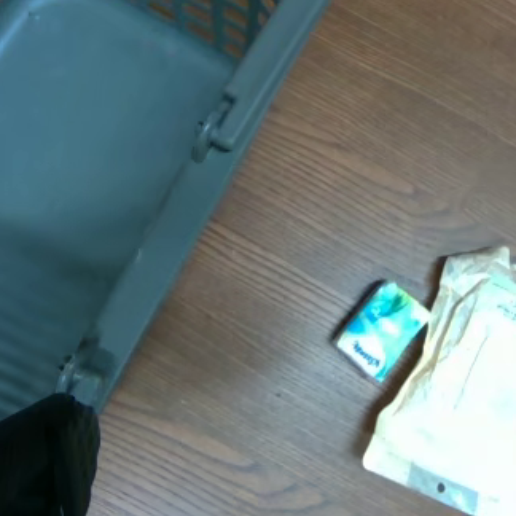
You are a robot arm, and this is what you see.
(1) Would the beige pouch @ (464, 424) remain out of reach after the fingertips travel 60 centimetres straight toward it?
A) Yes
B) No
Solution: B
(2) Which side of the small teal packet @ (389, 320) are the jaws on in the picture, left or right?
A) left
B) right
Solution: A
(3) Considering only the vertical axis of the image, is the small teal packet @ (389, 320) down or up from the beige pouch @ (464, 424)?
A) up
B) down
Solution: A
